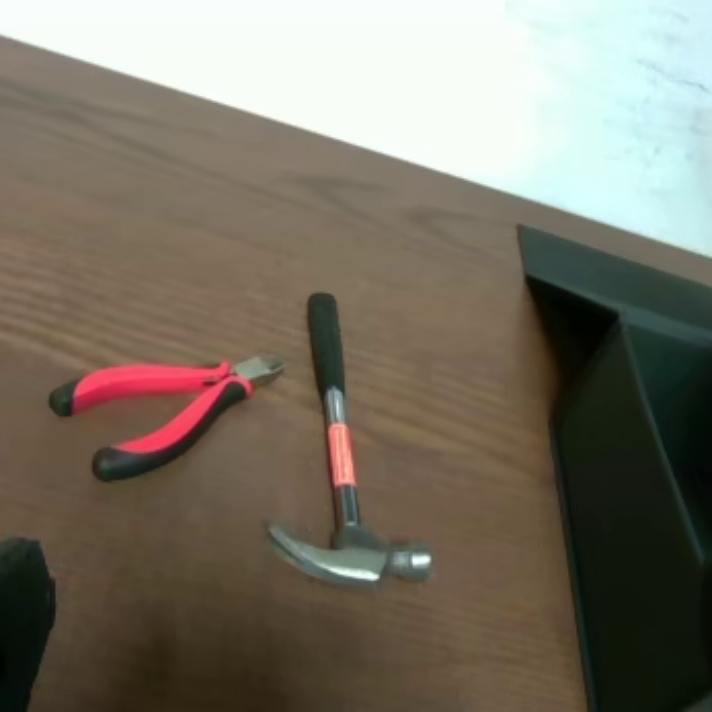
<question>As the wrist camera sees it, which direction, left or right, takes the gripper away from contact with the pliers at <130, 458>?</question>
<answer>Right.</answer>
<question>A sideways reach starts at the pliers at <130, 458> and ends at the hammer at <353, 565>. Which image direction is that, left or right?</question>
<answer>Right.</answer>
